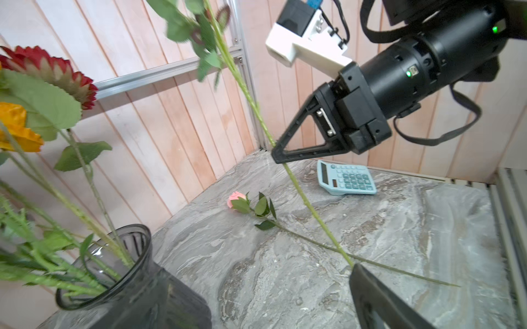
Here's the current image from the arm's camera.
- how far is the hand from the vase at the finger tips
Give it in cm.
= 5.0
